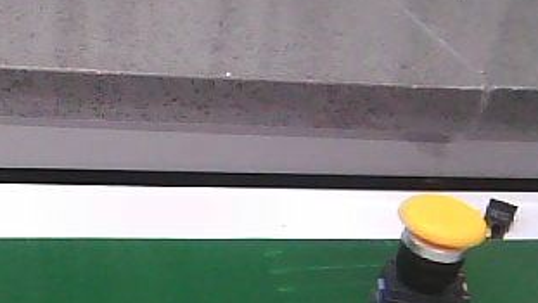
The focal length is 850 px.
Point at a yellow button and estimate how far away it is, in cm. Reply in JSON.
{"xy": [443, 220], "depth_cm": 38.8}
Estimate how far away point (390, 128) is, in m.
0.658
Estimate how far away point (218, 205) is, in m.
0.648
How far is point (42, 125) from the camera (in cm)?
62.6
